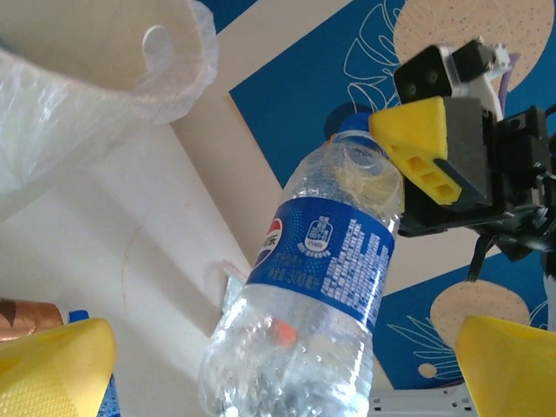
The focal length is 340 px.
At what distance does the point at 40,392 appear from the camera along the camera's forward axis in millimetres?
68

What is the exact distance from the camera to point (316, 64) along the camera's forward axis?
0.662 m

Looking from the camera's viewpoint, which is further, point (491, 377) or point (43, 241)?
point (43, 241)

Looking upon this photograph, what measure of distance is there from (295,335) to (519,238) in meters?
0.206

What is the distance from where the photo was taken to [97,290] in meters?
0.419

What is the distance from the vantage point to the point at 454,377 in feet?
2.351

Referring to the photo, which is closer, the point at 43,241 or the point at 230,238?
the point at 43,241

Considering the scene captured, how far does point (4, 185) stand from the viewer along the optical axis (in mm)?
146

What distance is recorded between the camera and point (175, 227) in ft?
1.937

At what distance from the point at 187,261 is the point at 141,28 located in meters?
0.383

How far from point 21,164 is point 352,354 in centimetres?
14.7

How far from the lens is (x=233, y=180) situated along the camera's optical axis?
0.768 meters

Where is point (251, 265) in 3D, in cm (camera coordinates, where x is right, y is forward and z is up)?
(-6.3, 79.9, -13.4)

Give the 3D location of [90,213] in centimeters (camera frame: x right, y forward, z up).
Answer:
(-25.4, 46.0, -0.7)

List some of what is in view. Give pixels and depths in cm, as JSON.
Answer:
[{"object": "blue label", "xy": [321, 261], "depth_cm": 12.7}, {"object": "white bag", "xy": [87, 87], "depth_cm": 12.9}]

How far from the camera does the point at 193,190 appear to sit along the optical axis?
2.244 feet

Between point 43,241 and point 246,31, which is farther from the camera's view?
point 246,31

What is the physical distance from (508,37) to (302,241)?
0.640m
